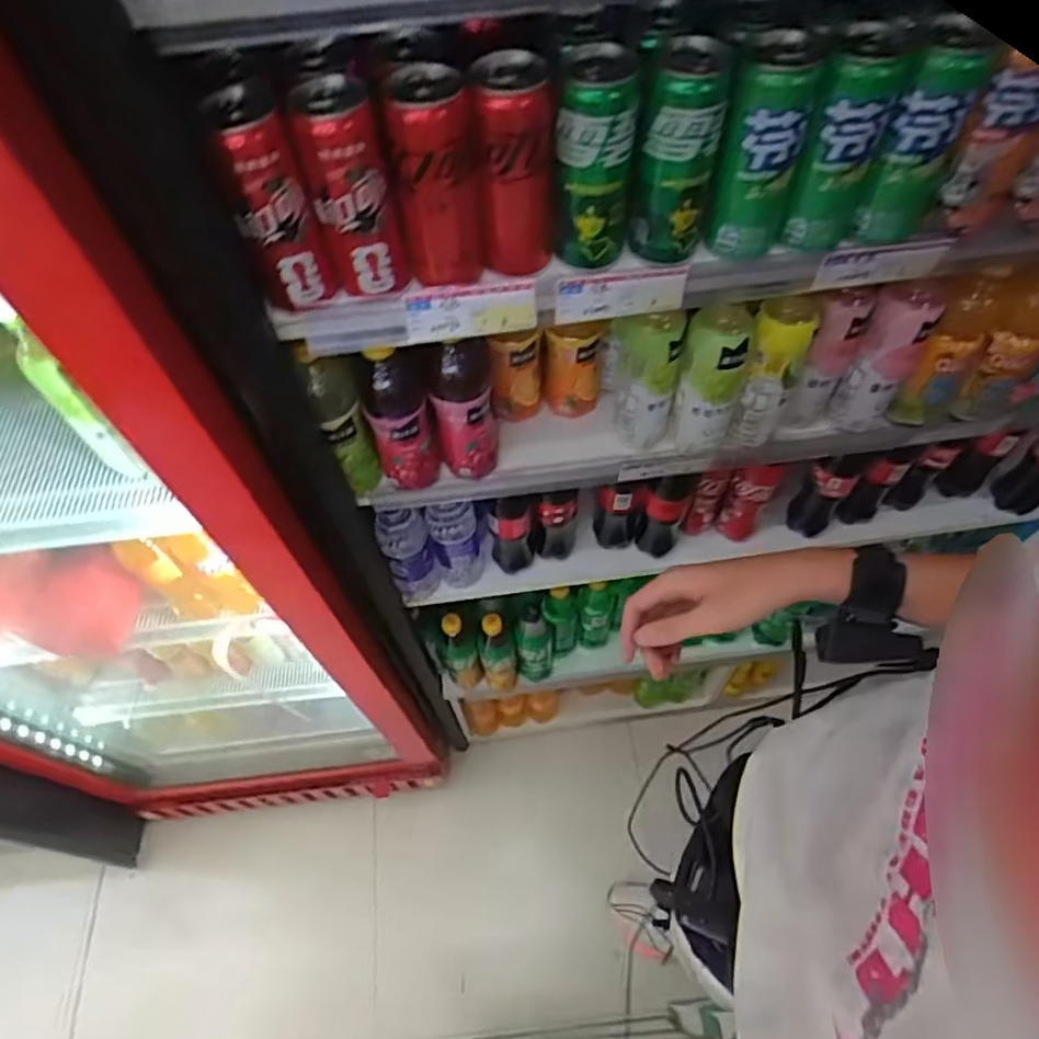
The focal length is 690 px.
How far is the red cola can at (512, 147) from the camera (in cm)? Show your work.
Endpoints: (508, 49), (529, 275)
Physical span ≈ 16.7 cm
Span in the image = √((529 - 508)² + (275 - 49)²) = 227 px
Depth = focal length × physical span / span in the image = 690 × 16.7 / 227 = 50.8 cm
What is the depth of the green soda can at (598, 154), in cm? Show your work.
Endpoints: (606, 41), (579, 269)
Physical span ≈ 16.9 cm
Span in the image = √((606 - 579)² + (269 - 41)²) = 230 px
Depth = focal length × physical span / span in the image = 690 × 16.9 / 230 = 50.7 cm
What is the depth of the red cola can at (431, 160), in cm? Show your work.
Endpoints: (420, 61), (451, 285)
Physical span ≈ 16.5 cm
Span in the image = √((451 - 420)² + (285 - 61)²) = 226 px
Depth = focal length × physical span / span in the image = 690 × 16.5 / 226 = 50.4 cm
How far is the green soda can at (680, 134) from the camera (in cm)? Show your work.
Endpoints: (700, 34), (659, 264)
Physical span ≈ 17.2 cm
Span in the image = √((700 - 659)² + (264 - 34)²) = 234 px
Depth = focal length × physical span / span in the image = 690 × 17.2 / 234 = 50.7 cm
